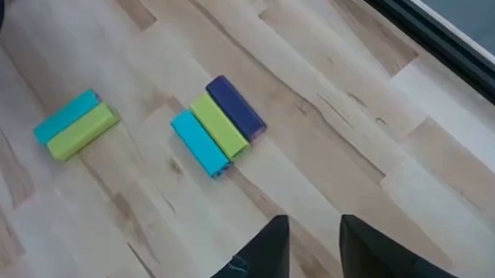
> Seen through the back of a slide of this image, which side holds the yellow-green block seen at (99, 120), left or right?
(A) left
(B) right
B
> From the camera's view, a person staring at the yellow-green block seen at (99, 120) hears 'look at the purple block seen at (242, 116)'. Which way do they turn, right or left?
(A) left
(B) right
B
